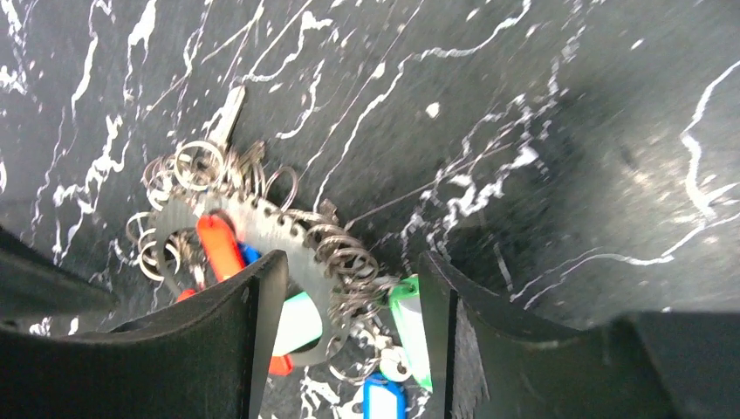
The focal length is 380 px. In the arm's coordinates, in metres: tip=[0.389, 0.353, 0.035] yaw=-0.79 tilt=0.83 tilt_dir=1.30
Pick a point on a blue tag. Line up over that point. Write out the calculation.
Blue tag: pixel (384, 401)
Where the gripper would land: (369, 248)
Offset right in the picture ≈ 0.007 m
Offset up in the picture ≈ -0.073 m
Picture right, in the arm's axes = (cos(yaw), sin(yaw)) = (cos(-0.79), sin(-0.79)) = (0.704, -0.710)
Picture up, in the arm's axes = (-sin(yaw), cos(yaw)) = (0.710, 0.704)
Move = offset right * picture right + offset up * picture up = 0.007 * (0.704, -0.710) + (-0.073) * (0.710, 0.704) = (-0.047, -0.056) m
Goal = tip + move = (0.389, 0.353) + (-0.047, -0.056) = (0.342, 0.297) m
Distance to move = sqrt((-0.047)^2 + (-0.056)^2) = 0.073 m
Lined up already (within 0.02 m)? 0.073 >= 0.02, so no
